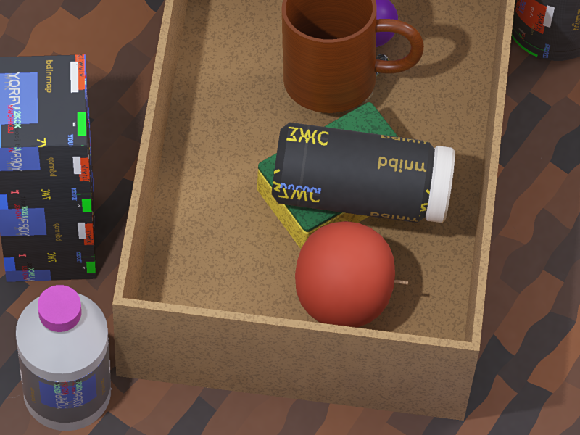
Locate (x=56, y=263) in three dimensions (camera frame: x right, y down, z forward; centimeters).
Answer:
(-17.5, 3.4, 201.2)

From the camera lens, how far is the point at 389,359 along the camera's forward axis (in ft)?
6.294

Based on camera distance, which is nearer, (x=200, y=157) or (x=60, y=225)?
(x=60, y=225)

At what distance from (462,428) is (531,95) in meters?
0.295

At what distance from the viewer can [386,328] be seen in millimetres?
2024

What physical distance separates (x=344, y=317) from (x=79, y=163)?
9.31 inches

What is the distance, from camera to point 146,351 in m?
1.956

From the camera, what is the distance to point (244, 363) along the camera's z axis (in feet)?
6.411

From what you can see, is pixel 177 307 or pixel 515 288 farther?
pixel 515 288

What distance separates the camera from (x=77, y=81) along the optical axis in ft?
6.173

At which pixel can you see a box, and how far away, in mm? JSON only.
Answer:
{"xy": [46, 169], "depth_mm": 1885}

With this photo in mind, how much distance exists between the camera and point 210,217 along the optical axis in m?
2.064

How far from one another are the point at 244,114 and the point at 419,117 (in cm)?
13.7

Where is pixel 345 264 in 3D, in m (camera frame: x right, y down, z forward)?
(0.040, 0.035, 1.961)

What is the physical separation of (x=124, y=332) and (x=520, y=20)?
1.391 feet

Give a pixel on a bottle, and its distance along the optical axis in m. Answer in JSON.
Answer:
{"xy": [64, 359], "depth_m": 1.885}

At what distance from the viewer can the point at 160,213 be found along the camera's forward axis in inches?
81.24

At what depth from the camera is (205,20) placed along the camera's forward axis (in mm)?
2147
